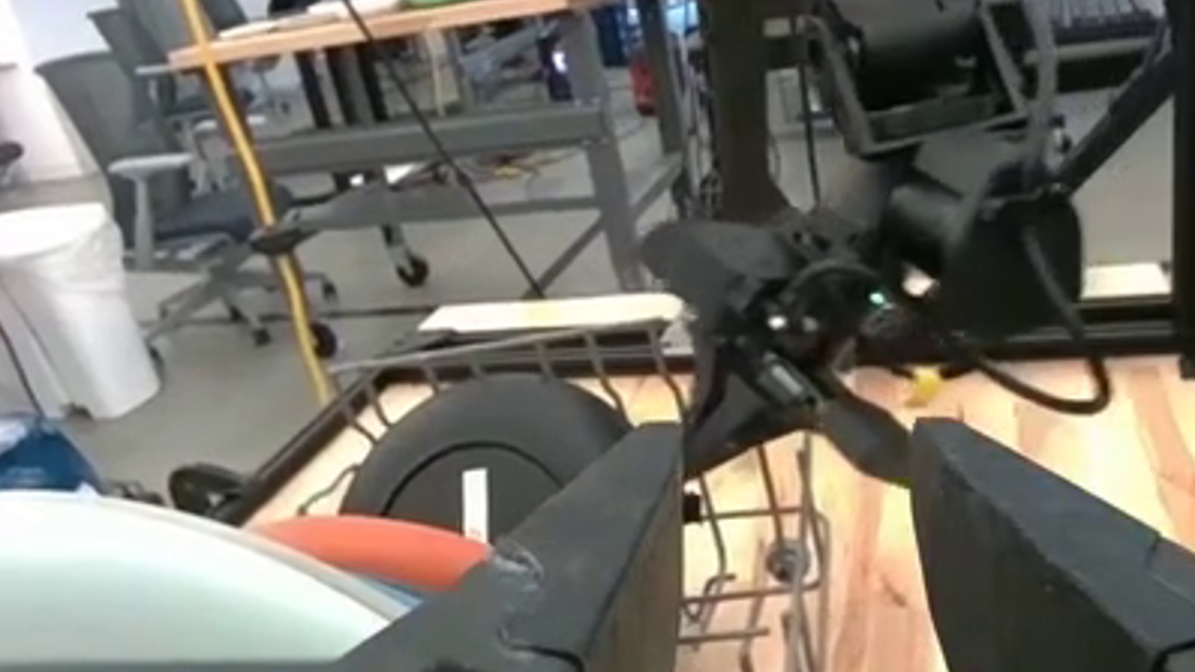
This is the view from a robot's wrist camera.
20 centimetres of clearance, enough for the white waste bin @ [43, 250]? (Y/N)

N

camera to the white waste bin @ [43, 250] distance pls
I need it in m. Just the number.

2.425

